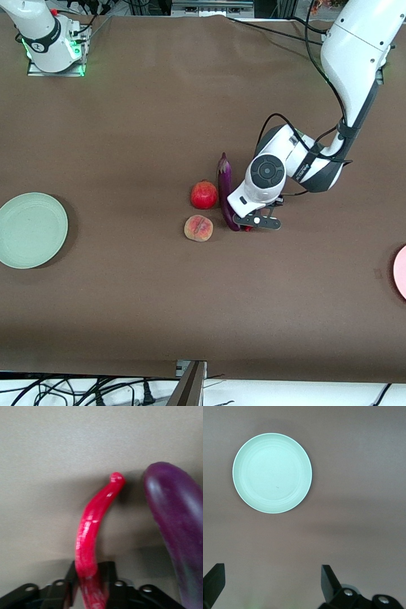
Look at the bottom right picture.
Determine the physical width of the mint green plate at x=272, y=473. Roughly is fine.
230 millimeters.

